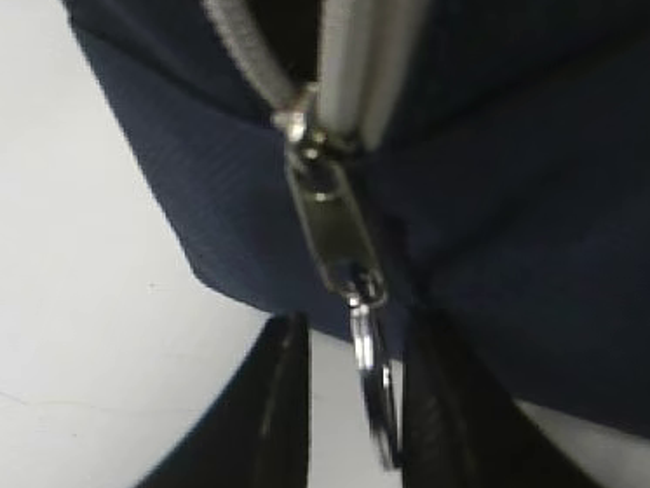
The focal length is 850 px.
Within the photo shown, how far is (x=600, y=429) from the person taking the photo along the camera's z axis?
0.567 ft

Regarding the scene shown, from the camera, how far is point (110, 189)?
0.26 m

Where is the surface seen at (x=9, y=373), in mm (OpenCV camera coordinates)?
(-84, 35, 237)

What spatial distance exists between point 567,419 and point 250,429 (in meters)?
0.10

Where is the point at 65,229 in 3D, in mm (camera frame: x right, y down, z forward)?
(-77, -5, 259)

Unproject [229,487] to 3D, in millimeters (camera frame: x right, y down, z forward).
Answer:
(-8, 22, 78)

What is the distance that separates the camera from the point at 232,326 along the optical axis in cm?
21.9

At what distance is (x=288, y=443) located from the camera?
0.305 feet

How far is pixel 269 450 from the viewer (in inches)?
3.32

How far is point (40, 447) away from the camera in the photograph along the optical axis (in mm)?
223

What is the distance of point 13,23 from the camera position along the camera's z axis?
336 millimetres

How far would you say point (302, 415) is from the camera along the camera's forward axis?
0.10 m

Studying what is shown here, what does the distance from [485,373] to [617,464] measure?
8.3 centimetres

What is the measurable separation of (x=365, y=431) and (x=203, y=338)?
52mm

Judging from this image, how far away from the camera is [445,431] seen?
3.44 inches
